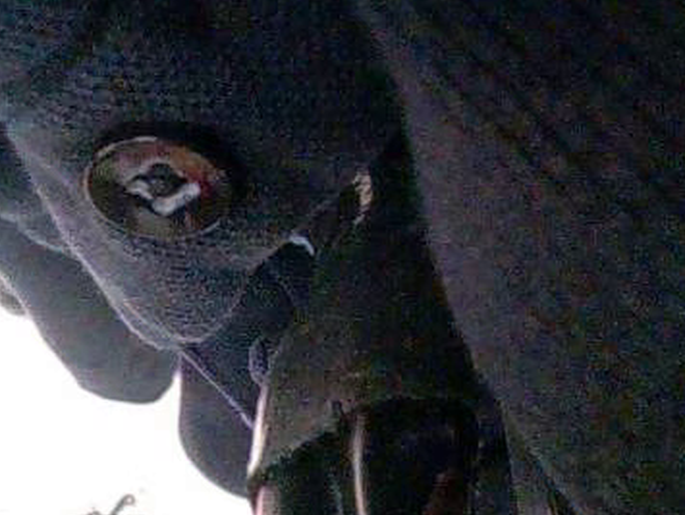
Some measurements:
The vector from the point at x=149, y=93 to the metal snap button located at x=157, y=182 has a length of 0.8 centimetres.
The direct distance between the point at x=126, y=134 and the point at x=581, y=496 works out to 4.4 centimetres.
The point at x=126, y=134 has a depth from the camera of 6.1 centimetres.
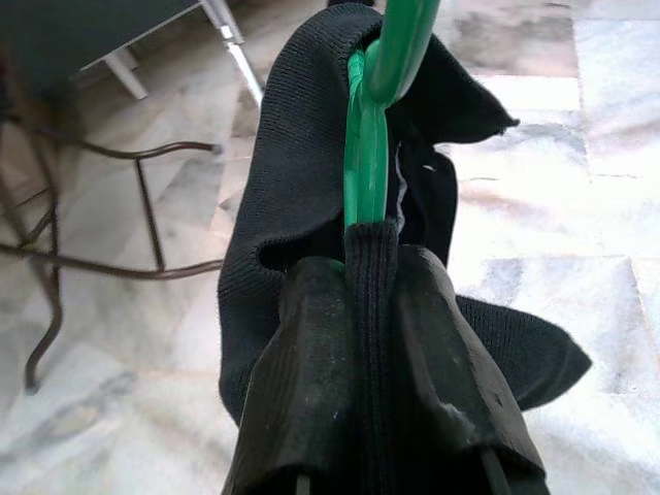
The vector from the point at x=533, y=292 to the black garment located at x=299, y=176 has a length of 74.3 centimetres.
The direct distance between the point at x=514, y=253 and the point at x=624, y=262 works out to 18.5 centimetres.
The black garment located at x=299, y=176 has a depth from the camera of 11.7 centimetres.
